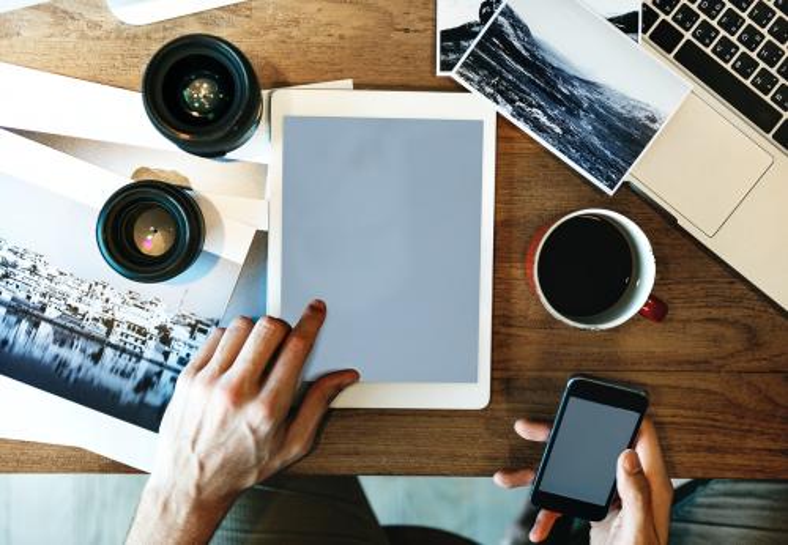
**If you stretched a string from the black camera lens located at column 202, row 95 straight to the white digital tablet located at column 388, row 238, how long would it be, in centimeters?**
17.3 cm

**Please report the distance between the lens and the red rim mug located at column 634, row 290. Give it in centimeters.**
88.0 cm

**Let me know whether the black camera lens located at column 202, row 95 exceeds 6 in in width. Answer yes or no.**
no

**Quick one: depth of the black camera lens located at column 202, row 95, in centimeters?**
87.4 cm

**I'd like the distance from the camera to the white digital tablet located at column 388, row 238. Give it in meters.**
0.911 m

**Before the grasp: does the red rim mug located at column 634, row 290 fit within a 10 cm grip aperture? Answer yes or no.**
yes

